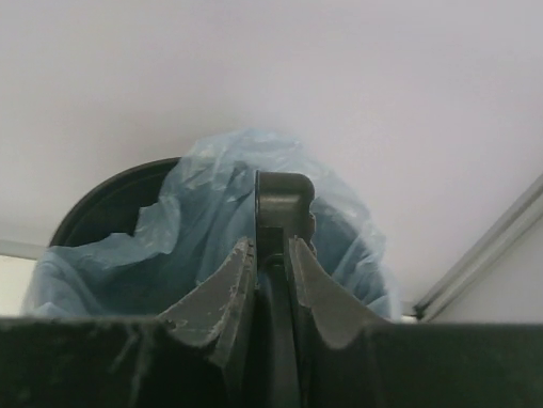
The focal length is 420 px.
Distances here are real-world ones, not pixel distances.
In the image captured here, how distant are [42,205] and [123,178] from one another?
25.4 cm

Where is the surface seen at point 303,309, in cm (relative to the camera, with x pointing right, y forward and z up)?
(0.7, 8.5, -2.2)

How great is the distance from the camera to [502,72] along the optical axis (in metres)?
0.404

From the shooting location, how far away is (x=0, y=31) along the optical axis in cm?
36.3

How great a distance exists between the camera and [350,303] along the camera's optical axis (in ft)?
0.289

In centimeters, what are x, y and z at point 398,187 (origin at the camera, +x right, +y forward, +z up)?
(15.7, 51.0, 2.1)

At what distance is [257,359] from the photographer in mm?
98

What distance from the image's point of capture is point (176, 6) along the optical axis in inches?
13.88

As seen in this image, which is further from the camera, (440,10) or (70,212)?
(440,10)

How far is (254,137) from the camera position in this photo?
1.245 feet

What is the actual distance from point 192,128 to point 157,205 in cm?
12.1

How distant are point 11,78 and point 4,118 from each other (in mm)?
50

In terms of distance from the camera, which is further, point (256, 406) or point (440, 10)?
point (440, 10)

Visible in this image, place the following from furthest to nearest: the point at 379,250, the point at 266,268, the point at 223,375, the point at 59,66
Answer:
the point at 59,66 > the point at 379,250 > the point at 266,268 > the point at 223,375

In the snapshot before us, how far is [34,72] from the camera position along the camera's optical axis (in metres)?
0.389

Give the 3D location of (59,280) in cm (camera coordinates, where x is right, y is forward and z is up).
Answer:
(-12.6, 24.8, -4.5)

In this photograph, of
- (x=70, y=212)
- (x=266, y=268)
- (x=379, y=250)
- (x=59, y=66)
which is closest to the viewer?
(x=266, y=268)

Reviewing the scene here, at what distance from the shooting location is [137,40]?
372mm

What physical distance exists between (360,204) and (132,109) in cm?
24.6

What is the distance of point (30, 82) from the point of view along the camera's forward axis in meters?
0.397

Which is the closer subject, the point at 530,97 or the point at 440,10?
the point at 440,10

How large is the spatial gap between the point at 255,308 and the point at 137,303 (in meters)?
0.244

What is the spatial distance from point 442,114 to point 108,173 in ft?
1.233
